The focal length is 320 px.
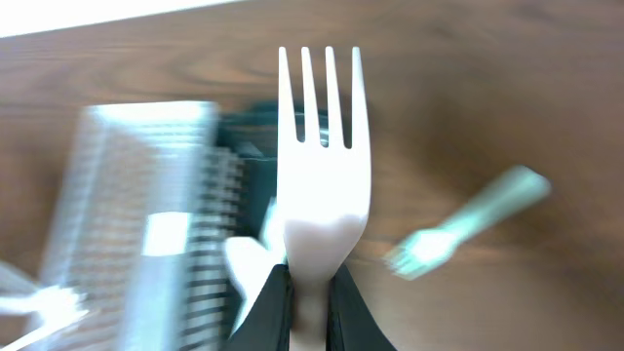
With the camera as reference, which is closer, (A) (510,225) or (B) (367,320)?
(B) (367,320)

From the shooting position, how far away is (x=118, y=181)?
0.382 meters

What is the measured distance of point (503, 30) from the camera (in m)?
0.344

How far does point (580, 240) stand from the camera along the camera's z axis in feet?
0.904

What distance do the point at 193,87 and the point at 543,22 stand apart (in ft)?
1.349

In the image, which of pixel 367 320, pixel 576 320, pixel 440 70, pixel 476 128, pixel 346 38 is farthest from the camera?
pixel 346 38

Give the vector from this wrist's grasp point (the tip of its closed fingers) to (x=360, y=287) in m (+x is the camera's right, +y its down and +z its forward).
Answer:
(0.049, 0.073, 0.206)

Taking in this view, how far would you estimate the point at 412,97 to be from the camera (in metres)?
0.344

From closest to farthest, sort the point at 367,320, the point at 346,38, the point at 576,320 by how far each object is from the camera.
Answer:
the point at 367,320, the point at 576,320, the point at 346,38

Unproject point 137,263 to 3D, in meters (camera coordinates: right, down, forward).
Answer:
(-0.188, 0.099, 0.346)

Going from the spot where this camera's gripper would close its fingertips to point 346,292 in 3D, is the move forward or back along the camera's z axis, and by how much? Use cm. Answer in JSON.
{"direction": "back", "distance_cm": 1.8}

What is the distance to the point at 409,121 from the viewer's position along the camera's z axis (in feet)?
1.106

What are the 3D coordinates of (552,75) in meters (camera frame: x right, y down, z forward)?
(0.249, -0.101, 0.320)

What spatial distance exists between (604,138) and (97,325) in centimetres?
54.6

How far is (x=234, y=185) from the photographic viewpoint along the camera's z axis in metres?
0.315

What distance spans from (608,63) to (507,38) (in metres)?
0.095

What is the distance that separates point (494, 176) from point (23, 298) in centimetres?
53.8

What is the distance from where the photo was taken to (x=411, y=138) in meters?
0.331

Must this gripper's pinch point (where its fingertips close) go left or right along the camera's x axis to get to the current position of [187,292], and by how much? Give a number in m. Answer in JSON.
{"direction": "left", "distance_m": 0.095}

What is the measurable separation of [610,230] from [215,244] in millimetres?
346

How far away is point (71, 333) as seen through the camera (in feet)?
1.127

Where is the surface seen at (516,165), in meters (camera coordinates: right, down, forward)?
(0.200, -0.009, 0.303)

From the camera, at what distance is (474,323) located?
27.4 centimetres

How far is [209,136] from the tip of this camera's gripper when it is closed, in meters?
0.213

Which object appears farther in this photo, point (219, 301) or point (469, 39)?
point (469, 39)

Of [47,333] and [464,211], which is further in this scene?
[47,333]

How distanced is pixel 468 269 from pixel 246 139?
0.241m
